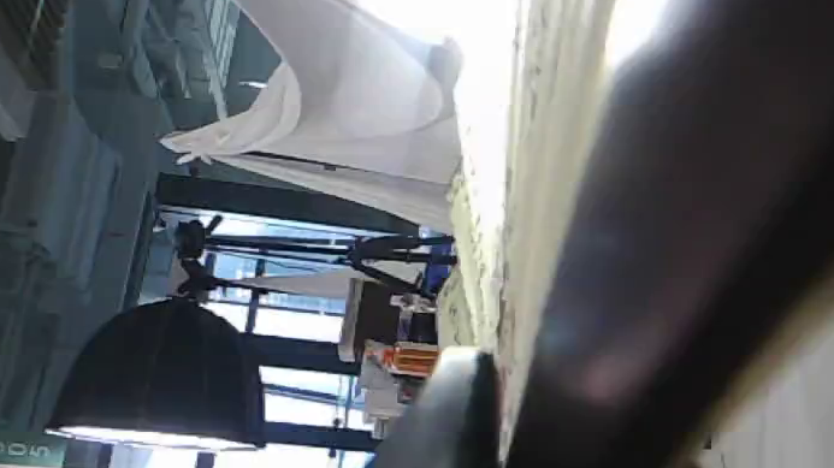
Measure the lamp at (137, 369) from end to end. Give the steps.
Actual span ≈ 68.3 cm
Edge pixels: (72, 364), (257, 379)
Span in pixels = √((257 - 72)² + (379 - 364)²) = 186 px
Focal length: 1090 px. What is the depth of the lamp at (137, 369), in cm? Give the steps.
Depth = focal length · actual span / span in pixels = 1090 · 68.3 / 186 = 400.3 cm
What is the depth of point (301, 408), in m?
4.750
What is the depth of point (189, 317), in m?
4.340
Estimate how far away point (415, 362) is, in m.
3.406
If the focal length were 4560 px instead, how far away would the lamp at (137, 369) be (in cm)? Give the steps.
Depth = focal length · actual span / span in pixels = 4560 · 68.3 / 186 = 1674.5 cm
